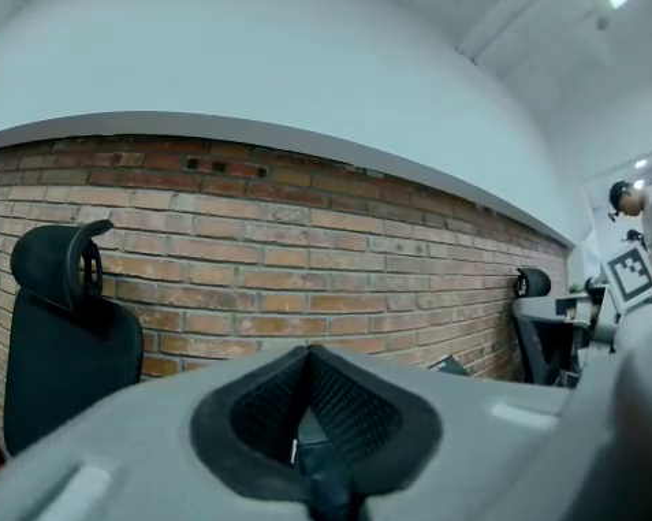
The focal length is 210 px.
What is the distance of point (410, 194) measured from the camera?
69.0 cm

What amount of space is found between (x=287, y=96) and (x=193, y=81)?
24.0 cm

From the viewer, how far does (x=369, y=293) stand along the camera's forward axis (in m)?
0.583

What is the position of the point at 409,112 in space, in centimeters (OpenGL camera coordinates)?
(28.3, 48.0, -56.4)

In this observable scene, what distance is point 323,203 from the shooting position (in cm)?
56.7

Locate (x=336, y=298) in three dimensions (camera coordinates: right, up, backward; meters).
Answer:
(0.030, -0.102, -0.546)

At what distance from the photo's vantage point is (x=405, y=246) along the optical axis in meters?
0.651

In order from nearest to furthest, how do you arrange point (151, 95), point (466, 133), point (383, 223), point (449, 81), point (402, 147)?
point (151, 95), point (402, 147), point (383, 223), point (466, 133), point (449, 81)

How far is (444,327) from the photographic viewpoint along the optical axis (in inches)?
26.61

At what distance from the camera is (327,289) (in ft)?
1.771

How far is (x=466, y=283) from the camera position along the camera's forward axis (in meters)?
0.745

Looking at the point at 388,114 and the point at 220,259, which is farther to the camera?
the point at 388,114

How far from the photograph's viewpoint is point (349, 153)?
1.694ft

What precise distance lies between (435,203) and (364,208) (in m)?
0.334

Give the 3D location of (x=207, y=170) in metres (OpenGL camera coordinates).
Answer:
(-0.311, 0.237, -0.461)

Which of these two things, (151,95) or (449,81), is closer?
(151,95)

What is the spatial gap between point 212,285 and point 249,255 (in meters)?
0.114

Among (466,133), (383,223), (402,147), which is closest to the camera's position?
(402,147)

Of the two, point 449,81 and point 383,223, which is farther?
point 449,81

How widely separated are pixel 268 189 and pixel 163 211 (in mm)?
279

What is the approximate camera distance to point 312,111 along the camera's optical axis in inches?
17.07

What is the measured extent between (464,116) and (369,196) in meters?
0.661

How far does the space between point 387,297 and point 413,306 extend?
0.109 m
